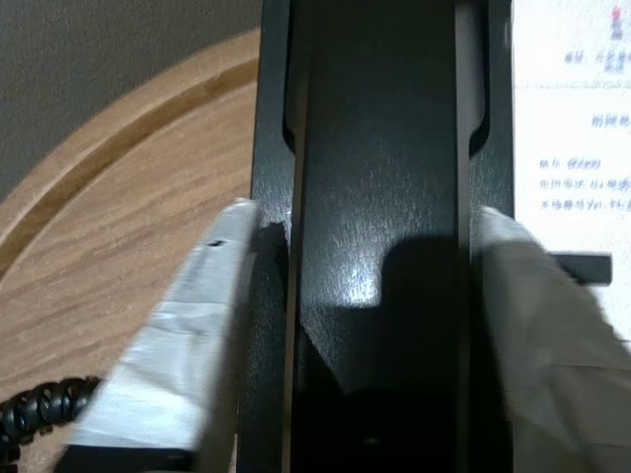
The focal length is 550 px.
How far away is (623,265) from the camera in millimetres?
134

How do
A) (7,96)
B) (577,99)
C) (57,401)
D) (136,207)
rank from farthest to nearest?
(7,96), (136,207), (57,401), (577,99)

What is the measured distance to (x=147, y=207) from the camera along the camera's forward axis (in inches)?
8.23

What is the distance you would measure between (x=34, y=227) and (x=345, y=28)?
0.531ft

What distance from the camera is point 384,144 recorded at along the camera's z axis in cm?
9.7

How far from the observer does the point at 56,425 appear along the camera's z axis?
7.30 inches

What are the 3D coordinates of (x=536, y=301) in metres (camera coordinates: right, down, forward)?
(0.034, 0.010, 0.083)

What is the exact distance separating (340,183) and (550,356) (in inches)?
1.73

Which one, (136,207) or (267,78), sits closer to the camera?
(267,78)

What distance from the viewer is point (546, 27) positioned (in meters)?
0.146

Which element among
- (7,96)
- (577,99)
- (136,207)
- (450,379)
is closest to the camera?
(450,379)

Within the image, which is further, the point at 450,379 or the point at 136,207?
the point at 136,207

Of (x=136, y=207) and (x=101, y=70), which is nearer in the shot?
(x=136, y=207)

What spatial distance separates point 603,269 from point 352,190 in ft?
0.252

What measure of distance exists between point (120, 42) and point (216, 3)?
61mm

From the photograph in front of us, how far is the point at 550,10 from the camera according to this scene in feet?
0.480

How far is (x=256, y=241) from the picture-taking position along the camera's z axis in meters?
0.099

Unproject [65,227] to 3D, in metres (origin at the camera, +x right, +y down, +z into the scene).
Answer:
(-0.097, -0.004, 0.212)

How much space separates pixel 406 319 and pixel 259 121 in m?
0.074

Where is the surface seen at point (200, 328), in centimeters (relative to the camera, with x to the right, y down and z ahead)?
(-1.7, 1.3, 7.9)

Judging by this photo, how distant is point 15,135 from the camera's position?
14.12 inches

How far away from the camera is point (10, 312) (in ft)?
0.673

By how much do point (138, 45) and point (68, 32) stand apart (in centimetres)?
4.1
